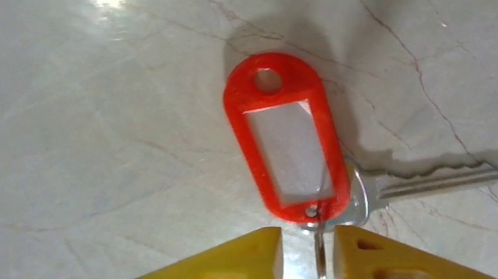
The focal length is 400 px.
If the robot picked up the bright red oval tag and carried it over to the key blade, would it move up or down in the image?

down

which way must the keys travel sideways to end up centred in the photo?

left

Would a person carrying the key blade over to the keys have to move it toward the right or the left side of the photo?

left

